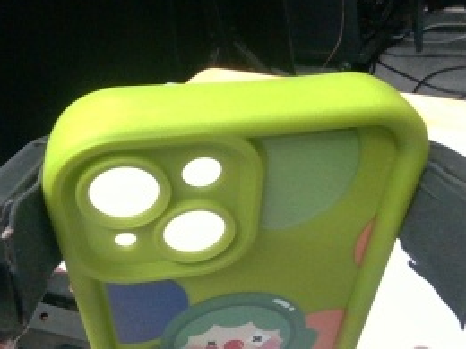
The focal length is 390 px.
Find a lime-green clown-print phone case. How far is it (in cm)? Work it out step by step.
Location: (230, 187)
Endpoints: (49, 211), (405, 211)
Apparent size = 405 - 49 = 356 px
Physical size: about 7.3 cm
Distance from the camera = focal length * physical size / apparent size = 390 * 7.3 / 356 = 8.0 cm
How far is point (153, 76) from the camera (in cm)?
146.2
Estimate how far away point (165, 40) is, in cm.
147.1
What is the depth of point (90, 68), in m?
1.237
